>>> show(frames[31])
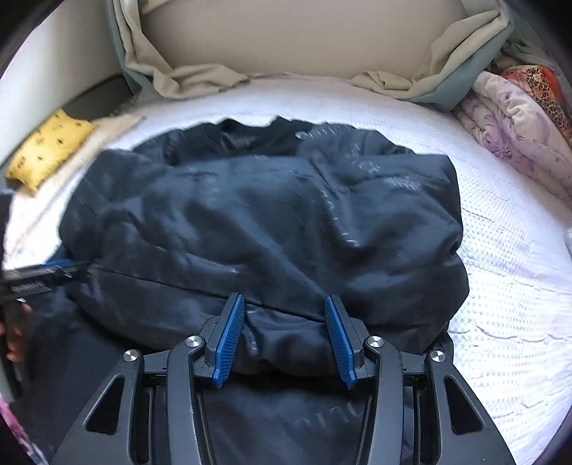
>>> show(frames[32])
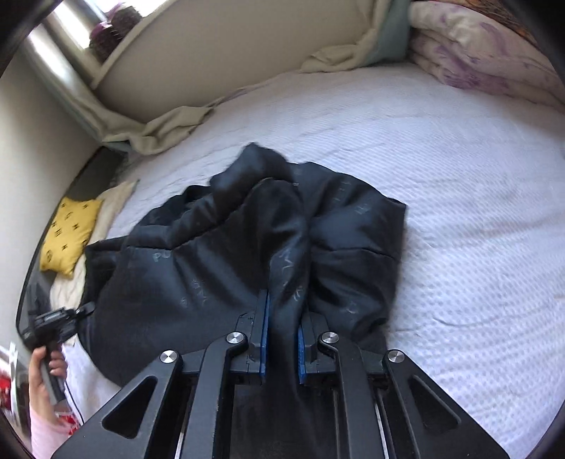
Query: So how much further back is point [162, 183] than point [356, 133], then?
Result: Looks like 25.2 centimetres.
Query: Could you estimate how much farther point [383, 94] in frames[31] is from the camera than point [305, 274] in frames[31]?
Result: Point [383, 94] in frames[31] is farther by 37.1 centimetres.
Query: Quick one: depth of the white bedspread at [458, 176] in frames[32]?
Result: It's about 17.4 centimetres away.
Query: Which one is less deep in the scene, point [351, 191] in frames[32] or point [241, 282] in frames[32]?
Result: Point [241, 282] in frames[32] is closer to the camera.
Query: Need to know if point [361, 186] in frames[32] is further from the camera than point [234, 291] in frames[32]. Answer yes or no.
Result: yes
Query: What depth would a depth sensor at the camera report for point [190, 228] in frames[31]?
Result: Looks like 14.3 centimetres.
